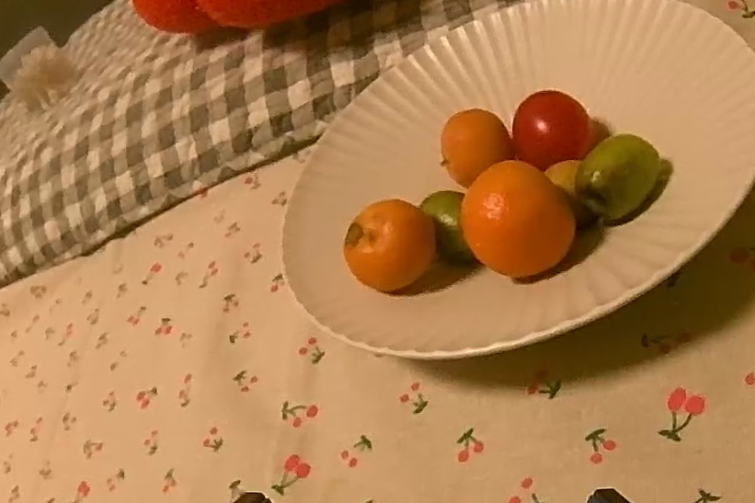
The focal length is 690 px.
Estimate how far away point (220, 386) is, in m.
0.319
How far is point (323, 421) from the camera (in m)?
0.280
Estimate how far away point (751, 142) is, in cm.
20.8
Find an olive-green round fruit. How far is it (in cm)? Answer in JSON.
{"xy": [616, 178], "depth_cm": 23.1}
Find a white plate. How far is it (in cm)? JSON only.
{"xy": [652, 66], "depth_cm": 27.3}
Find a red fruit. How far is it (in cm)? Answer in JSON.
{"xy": [550, 125], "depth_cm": 26.8}
